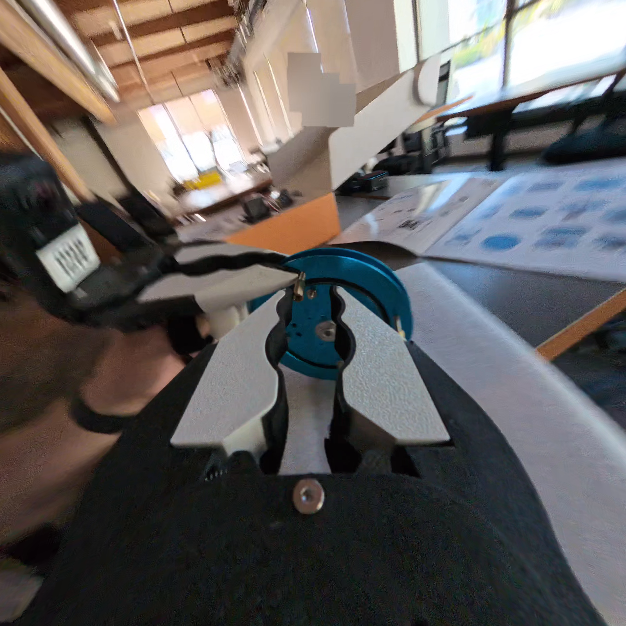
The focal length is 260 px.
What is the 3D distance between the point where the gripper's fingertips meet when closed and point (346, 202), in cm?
67.5

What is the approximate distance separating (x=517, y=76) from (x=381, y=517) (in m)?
4.267

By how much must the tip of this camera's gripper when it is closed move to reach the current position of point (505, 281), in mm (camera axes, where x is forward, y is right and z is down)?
(126, 206, -20)

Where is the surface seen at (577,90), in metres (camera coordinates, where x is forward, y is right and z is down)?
(1.071, 1.079, -0.906)

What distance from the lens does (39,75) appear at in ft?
13.181

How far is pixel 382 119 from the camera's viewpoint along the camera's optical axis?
1.633ft

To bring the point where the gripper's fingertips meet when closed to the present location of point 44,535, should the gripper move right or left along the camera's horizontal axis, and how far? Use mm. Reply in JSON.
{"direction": "left", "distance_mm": 241}

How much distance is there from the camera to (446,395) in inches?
2.93

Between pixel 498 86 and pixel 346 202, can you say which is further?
pixel 498 86

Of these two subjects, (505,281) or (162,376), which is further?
(505,281)

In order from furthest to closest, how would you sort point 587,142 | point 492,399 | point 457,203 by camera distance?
point 587,142, point 457,203, point 492,399

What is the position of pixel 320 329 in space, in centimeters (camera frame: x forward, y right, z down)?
(19.6, 0.6, 1.3)

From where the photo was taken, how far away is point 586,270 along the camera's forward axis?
257mm

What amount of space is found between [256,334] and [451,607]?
0.082 metres

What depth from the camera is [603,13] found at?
6.978ft

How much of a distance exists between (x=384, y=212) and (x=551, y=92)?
0.950 meters

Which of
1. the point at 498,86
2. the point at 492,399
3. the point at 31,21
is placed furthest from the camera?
the point at 31,21

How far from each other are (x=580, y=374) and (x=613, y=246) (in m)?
0.136

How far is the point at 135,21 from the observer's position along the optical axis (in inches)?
157.61

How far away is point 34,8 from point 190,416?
16.539 ft

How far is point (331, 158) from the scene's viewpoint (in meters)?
0.479

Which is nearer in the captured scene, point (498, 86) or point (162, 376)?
point (162, 376)

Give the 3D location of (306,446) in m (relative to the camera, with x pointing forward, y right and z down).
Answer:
(0.192, -0.004, 0.098)

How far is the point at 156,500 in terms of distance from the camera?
5.3 centimetres

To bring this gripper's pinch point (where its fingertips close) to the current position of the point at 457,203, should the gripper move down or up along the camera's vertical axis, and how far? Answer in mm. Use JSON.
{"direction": "up", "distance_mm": 175}

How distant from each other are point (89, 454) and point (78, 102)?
7.411 metres

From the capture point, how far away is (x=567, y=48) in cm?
237.9
